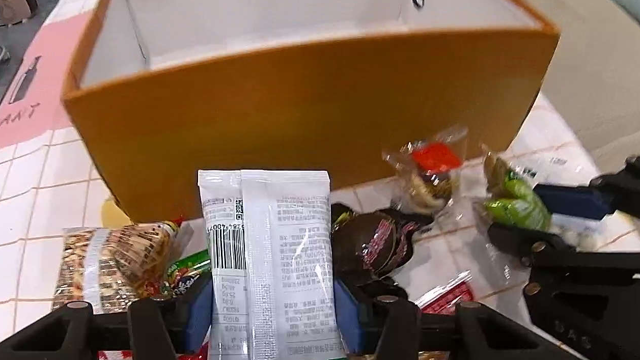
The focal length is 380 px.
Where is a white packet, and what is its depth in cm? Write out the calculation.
Position in the image: (271, 255)
Endpoints: (212, 281), (333, 275)
Size in pixels = √((333 - 212)² + (281 - 275)²) = 121 px
Actual size ≈ 4.7 cm
Distance = focal length · actual size / size in pixels = 380 · 4.7 / 121 = 14.8 cm
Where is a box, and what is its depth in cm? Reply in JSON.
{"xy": [302, 116], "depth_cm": 19.5}
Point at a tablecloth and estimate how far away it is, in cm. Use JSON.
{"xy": [1, 178], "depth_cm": 27.9}
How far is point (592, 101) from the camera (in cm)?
32.1
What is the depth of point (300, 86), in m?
0.180
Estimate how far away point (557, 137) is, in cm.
27.6
